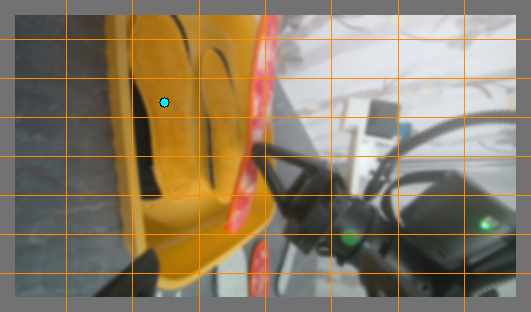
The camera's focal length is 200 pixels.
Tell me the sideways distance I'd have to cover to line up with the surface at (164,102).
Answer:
Measured left/right from the fingertips, the surface at (164,102) sits 11.5 centimetres left.
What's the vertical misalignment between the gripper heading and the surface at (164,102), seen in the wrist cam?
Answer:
To bring the jaws onto the surface at (164,102) vertically in the wrist view, the gripper should travel 2.9 centimetres up.
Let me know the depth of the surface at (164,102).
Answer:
In this image, the depth of the surface at (164,102) is roughly 23.3 centimetres.
